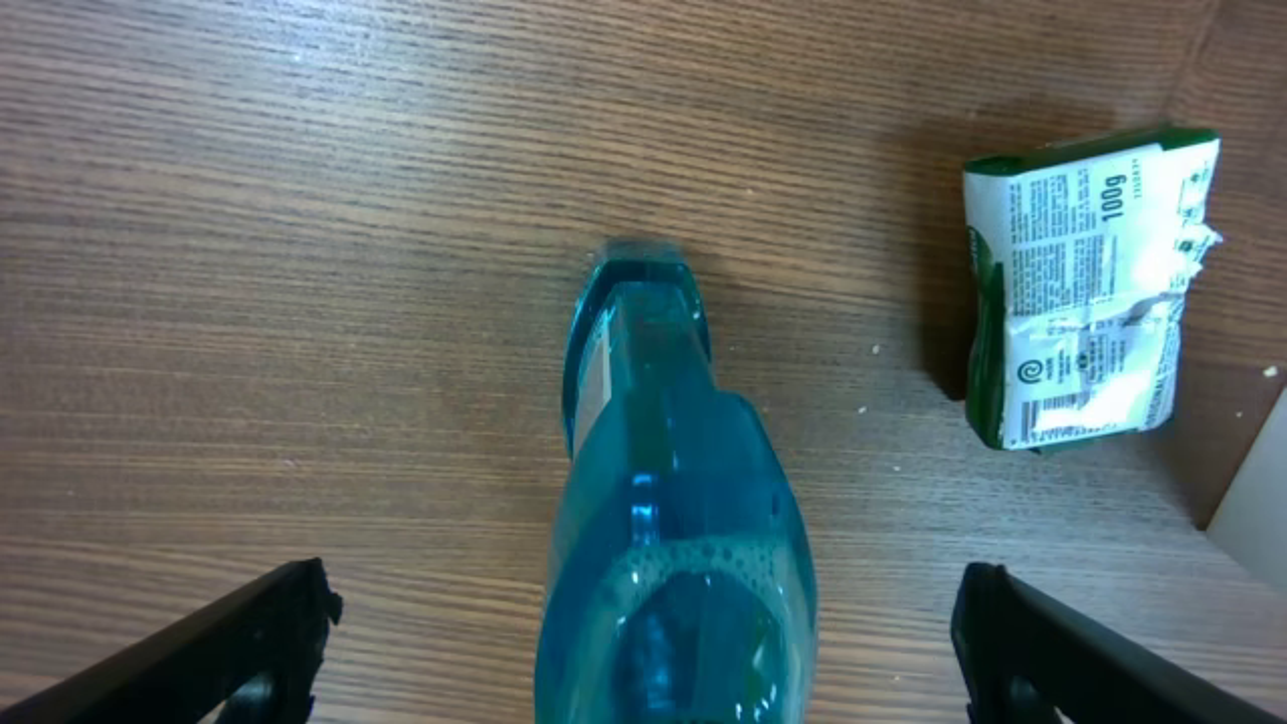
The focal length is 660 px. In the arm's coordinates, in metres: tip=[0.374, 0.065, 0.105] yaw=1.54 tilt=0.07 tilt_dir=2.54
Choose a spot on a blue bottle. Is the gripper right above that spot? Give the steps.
Blue bottle: pixel (680, 596)
Going straight down, the gripper lands at: (628, 326)
Gap right in the image ≈ 0.005 m
Gap up in the image ≈ 0.016 m (measured in the arm's xy plane; from this camera angle, the point appears below the landing spot)
Image right, in the arm's axes = (cos(yaw), sin(yaw)) = (cos(1.54), sin(1.54)) = (0.031, 1.000)
Image up, in the arm's axes = (-sin(yaw), cos(yaw)) = (-1.000, 0.031)
Move = gap right · image right + gap up · image up = 0.005 · (0.031, 1.000) + 0.016 · (-1.000, 0.031) = (-0.016, 0.005) m
Target = tip + move = (0.374, 0.065) + (-0.016, 0.005) = (0.358, 0.070) m
Length of the move = √((-0.016)² + 0.005²) = 0.017 m
Lined up (within 0.02 m)? 0.017 < 0.02, so yes
